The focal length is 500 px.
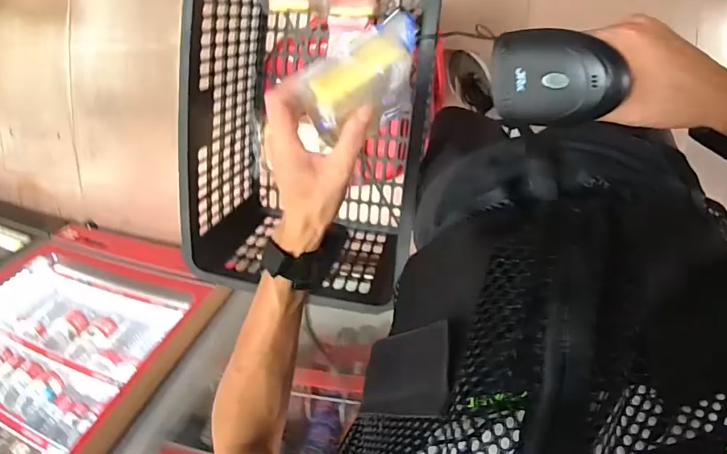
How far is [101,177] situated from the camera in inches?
63.31

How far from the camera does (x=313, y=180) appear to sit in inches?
15.57

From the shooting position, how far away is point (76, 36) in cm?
144.8

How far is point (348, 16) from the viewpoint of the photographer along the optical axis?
0.732 meters

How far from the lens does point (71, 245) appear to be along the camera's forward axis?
4.963 ft

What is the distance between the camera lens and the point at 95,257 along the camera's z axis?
1483 millimetres

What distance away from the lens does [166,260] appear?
59.80 inches

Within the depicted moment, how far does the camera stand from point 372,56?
34.3 cm

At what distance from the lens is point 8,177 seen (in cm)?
174.9
